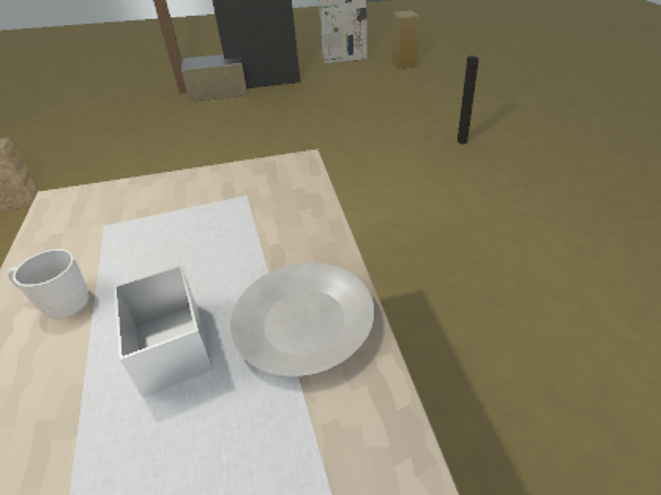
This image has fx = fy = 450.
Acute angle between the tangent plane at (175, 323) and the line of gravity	90°
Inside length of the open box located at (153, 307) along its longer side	126 millimetres
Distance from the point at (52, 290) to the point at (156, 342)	170 millimetres
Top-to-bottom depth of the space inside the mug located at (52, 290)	79 millimetres
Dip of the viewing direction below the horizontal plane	42°
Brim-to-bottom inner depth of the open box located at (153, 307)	84 millimetres
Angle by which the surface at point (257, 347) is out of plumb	65°
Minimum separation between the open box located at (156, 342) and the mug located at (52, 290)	96 millimetres
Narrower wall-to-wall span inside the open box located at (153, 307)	85 millimetres
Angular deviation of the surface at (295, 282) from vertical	67°
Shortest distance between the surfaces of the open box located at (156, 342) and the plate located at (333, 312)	35 millimetres
